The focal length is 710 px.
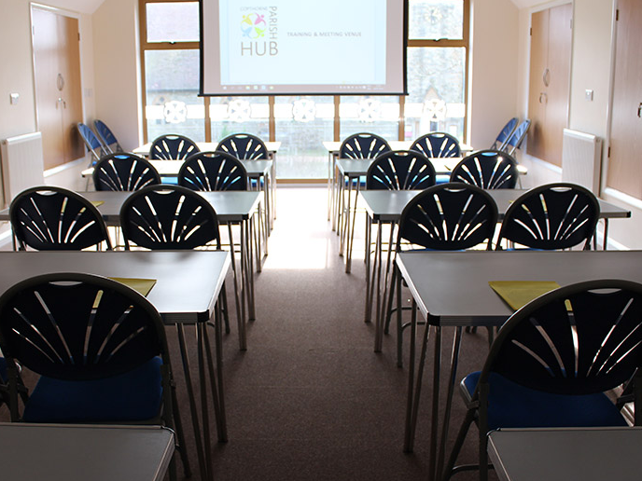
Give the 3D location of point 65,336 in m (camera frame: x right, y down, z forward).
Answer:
(-0.71, 0.27, 1.94)

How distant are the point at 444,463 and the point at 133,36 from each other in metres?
7.62

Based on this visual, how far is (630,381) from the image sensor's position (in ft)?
6.98

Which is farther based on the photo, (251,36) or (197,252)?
(251,36)

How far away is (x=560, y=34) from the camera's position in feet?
25.2

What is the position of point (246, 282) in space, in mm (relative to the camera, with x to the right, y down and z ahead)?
(-439, 250, 4199)

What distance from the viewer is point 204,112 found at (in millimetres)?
9330

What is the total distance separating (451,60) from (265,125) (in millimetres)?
2548

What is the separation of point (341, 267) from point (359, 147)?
4.47ft

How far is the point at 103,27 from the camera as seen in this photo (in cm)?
883

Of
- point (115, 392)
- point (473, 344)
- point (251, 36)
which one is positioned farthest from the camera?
point (251, 36)

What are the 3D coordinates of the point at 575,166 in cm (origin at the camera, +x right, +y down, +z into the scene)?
(245, -72, 703)

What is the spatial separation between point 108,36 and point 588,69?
5.66 meters

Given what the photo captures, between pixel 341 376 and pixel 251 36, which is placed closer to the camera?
pixel 341 376

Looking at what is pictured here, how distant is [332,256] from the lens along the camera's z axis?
5767 mm

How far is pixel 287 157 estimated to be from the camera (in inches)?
375

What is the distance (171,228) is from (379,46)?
17.1ft

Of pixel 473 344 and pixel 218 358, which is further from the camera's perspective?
pixel 473 344

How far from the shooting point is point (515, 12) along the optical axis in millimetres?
8950

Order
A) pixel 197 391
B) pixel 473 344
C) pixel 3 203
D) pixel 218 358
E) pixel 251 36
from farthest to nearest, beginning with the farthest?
pixel 251 36 → pixel 3 203 → pixel 473 344 → pixel 197 391 → pixel 218 358

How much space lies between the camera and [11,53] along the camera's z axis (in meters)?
6.47

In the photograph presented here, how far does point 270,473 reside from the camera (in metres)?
2.63

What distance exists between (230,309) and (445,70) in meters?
5.90
